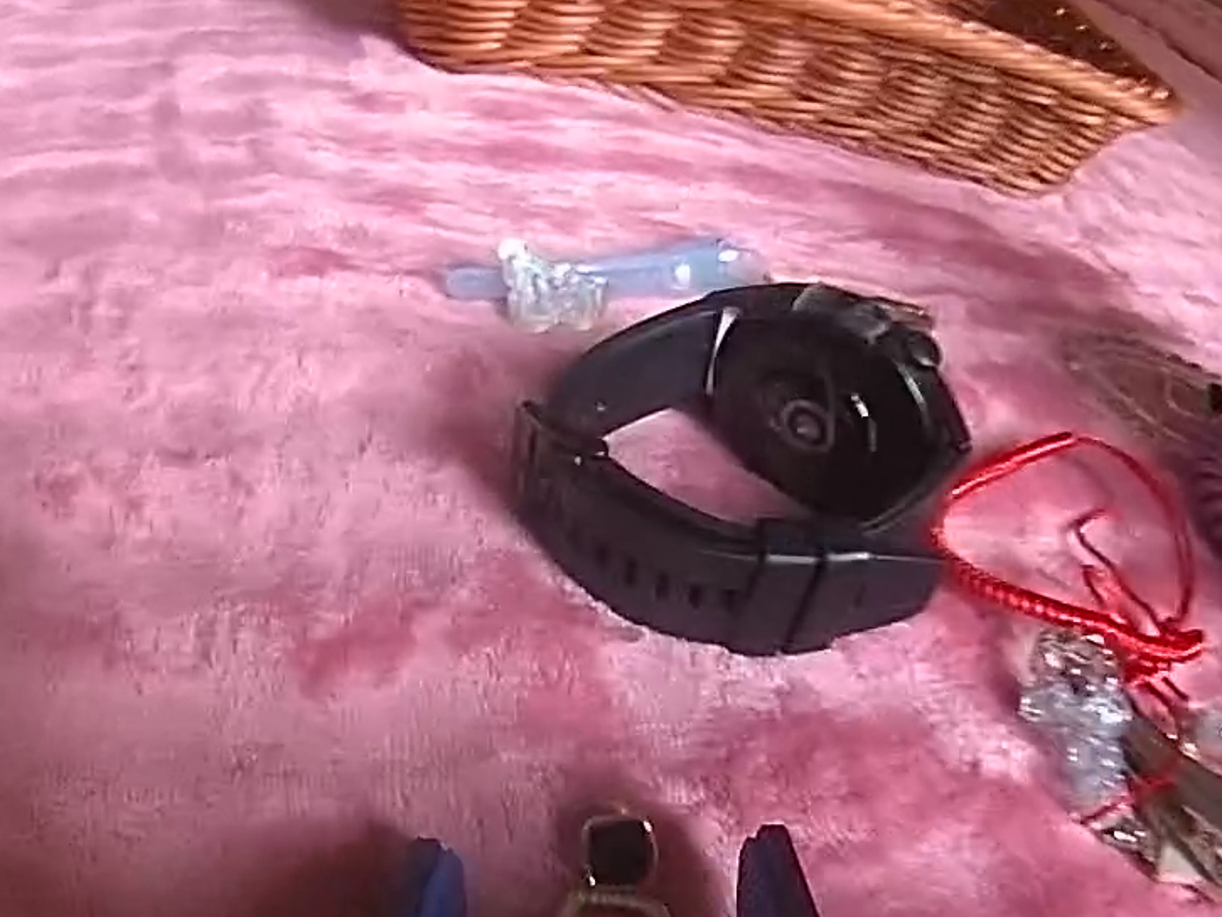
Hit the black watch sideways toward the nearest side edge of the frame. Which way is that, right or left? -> right
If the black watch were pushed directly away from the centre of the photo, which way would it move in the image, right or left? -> right
